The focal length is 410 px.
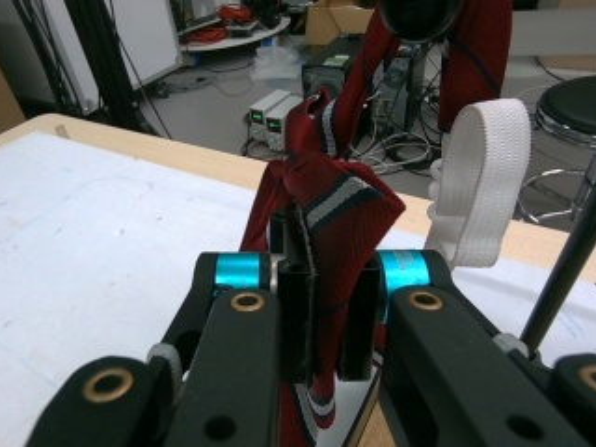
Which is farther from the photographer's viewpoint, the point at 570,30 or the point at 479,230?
the point at 570,30

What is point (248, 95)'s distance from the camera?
211.9cm

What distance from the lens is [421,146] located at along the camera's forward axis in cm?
162.4

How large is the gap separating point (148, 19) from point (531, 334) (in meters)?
2.285

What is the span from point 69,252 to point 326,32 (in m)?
2.269

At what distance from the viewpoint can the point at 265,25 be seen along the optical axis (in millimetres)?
2602

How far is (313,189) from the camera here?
9.0 cm

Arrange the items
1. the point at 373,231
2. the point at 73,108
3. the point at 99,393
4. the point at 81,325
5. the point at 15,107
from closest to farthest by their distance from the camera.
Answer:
the point at 99,393
the point at 373,231
the point at 81,325
the point at 73,108
the point at 15,107

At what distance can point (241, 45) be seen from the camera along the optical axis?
2620 mm

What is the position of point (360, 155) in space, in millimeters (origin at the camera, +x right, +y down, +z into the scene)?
(240, -265, 1601)

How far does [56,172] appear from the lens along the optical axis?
0.406 meters

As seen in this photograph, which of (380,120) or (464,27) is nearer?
(464,27)

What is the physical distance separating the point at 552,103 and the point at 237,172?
2.679ft

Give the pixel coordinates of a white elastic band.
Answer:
(475, 183)

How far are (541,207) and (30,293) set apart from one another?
1323mm

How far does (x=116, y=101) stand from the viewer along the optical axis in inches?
48.54

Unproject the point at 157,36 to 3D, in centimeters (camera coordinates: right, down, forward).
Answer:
(-73.9, -98.4, 206.8)

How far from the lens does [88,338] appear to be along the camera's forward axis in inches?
9.61
